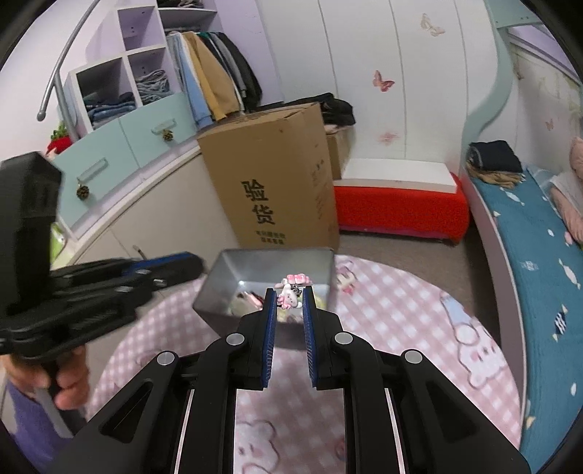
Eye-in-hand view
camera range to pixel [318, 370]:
6.7 cm
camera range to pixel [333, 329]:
8.6 cm
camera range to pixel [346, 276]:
29.4 cm
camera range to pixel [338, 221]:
129.3 cm
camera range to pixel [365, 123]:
118.3 cm
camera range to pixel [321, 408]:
17.5 cm
